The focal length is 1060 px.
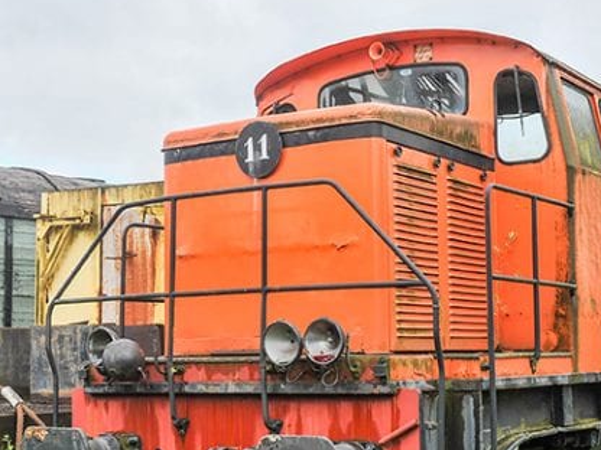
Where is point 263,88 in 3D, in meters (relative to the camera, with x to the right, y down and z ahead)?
(-0.24, -0.92, 7.26)

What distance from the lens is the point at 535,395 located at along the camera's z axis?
5.88m

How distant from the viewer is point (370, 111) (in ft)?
17.7

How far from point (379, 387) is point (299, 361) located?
0.44 meters

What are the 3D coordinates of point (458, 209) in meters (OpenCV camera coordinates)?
(0.89, -0.08, 5.88)

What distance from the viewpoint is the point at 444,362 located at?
16.1 feet

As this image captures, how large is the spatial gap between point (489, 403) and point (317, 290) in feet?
3.39

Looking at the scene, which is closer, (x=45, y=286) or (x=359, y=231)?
(x=359, y=231)

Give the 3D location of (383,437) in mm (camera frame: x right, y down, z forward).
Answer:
(386, 992, 4860)

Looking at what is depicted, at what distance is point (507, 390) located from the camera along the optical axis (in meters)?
5.50

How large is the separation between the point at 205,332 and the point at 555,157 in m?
2.32

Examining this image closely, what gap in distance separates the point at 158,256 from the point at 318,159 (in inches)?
206

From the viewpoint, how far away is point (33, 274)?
15.9 meters

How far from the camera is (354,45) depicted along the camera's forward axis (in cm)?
655

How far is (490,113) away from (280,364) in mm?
2211

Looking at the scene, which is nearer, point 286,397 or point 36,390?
point 286,397

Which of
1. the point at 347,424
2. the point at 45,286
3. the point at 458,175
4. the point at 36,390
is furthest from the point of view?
the point at 45,286

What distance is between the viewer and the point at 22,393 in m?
9.52

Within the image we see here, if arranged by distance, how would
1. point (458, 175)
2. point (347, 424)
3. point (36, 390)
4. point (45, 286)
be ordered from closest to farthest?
point (347, 424), point (458, 175), point (36, 390), point (45, 286)

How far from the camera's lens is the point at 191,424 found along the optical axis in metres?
5.58

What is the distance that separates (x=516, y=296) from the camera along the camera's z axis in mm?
6340

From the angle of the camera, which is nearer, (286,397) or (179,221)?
(286,397)

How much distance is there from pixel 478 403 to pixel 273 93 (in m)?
2.92
